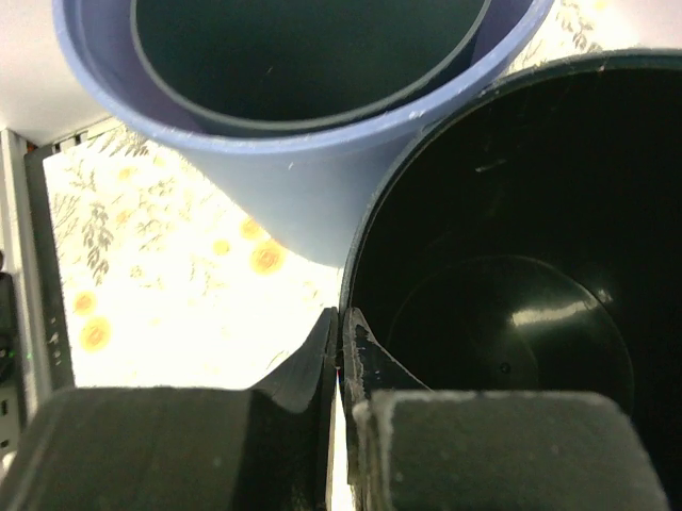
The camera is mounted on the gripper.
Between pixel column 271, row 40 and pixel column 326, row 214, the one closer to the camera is pixel column 326, row 214.
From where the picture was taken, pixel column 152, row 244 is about 46.6 centimetres away.
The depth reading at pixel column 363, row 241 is 14.3 centimetres.
